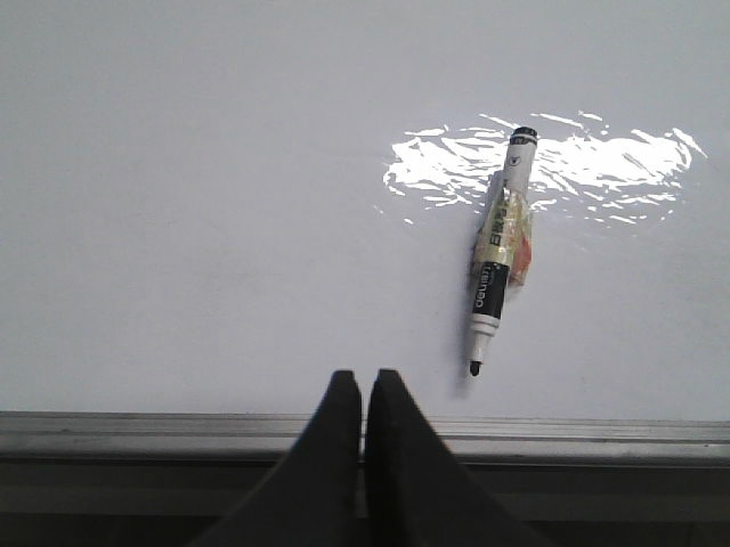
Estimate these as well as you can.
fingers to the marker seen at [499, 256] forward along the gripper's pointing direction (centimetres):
16.7
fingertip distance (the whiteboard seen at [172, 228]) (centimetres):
22.3
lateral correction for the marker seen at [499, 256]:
right
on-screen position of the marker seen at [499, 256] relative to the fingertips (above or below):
above
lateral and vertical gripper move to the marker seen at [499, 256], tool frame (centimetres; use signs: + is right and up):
(7.0, -3.1)
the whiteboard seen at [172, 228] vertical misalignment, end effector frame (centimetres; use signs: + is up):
-2.5
